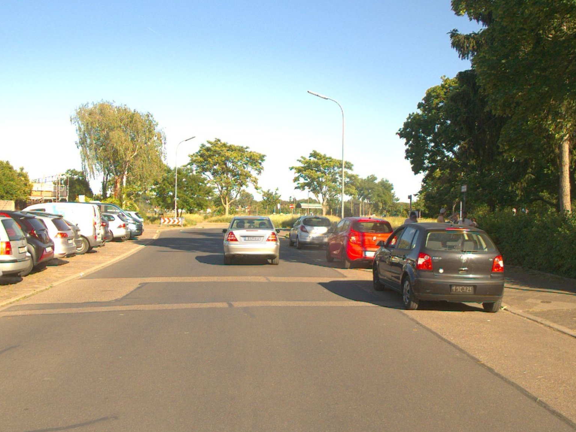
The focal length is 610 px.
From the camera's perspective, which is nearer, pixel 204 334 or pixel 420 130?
pixel 204 334

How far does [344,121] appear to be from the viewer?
129ft

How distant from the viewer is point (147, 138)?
6224cm

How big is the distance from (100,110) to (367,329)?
6216 centimetres

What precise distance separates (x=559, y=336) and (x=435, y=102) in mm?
47703

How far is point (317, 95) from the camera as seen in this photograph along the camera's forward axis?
128 feet

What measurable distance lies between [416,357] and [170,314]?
4.37 meters

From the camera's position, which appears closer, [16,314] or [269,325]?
[269,325]

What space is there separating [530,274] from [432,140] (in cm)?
4487

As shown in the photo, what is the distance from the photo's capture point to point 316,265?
1890cm

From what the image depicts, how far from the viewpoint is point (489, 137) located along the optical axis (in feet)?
72.2

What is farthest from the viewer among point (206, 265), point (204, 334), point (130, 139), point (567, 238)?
point (130, 139)

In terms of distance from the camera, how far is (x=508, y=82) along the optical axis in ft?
51.2

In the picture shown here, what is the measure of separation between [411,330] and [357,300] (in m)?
3.01

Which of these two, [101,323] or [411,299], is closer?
[101,323]

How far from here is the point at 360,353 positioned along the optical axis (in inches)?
274

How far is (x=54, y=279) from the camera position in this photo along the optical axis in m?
14.9

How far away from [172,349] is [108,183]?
6944 cm

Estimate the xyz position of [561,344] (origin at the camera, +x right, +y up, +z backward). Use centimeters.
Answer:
(357, -159, -805)

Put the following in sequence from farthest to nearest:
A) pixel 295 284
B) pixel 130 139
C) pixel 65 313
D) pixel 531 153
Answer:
pixel 130 139, pixel 531 153, pixel 295 284, pixel 65 313

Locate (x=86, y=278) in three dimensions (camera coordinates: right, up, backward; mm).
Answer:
(-5156, -1512, -15380)

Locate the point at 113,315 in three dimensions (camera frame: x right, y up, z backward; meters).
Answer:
(-2.78, -1.51, -9.56)

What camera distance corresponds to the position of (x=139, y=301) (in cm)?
1115
